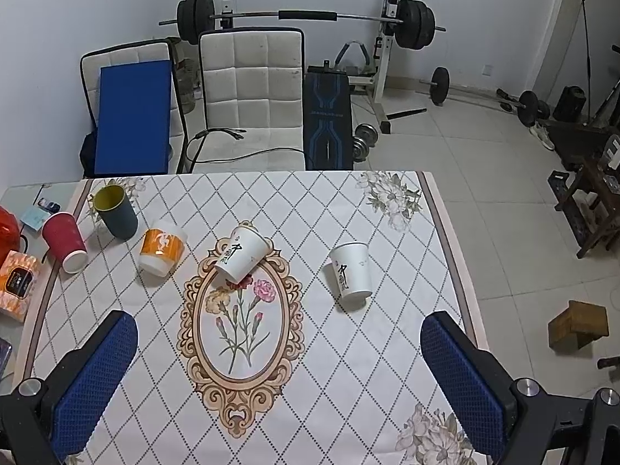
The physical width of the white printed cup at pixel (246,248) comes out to 0.060 m.
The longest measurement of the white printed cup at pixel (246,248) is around 0.094 m.
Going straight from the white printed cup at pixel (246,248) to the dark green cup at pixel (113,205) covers 0.286 m.
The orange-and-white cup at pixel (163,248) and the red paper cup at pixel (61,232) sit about 0.228 m from each other.
